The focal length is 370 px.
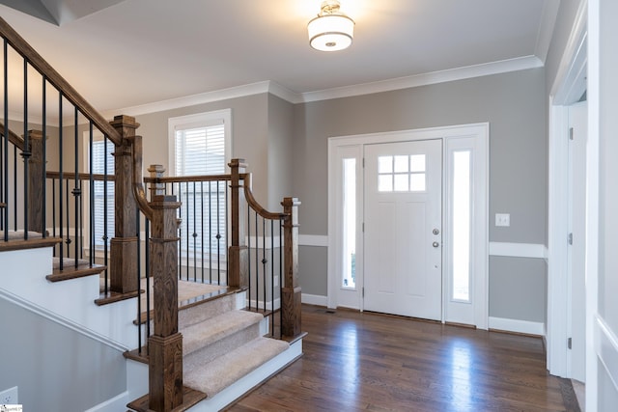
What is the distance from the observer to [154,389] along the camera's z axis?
2.08m

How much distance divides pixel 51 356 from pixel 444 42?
3.64 m

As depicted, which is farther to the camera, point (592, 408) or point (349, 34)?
point (349, 34)

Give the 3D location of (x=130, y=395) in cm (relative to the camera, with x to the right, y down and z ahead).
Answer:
(-116, 123, 242)

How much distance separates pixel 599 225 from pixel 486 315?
9.28 ft

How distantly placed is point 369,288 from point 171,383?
2757mm

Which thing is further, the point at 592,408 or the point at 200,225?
the point at 200,225

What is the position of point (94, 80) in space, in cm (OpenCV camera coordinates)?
(-244, -143, 424)

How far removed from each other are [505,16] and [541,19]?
11.9 inches

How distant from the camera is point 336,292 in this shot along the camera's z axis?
15.1 feet

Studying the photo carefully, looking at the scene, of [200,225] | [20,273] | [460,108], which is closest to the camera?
[20,273]

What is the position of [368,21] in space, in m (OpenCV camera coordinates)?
(0.46, -1.42, 2.88)

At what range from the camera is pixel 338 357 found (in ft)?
10.3

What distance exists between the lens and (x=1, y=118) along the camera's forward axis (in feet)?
18.6

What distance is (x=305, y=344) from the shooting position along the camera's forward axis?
3439 mm

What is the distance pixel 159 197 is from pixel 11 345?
40.6 inches

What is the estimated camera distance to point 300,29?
300 cm

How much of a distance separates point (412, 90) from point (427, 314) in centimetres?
248

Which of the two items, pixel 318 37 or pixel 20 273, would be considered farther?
pixel 318 37

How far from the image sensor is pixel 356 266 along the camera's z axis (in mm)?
4484

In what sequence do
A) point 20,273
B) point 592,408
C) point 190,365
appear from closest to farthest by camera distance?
point 592,408, point 20,273, point 190,365

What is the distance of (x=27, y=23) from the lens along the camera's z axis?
2.88 m

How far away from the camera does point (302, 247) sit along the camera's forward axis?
480 cm
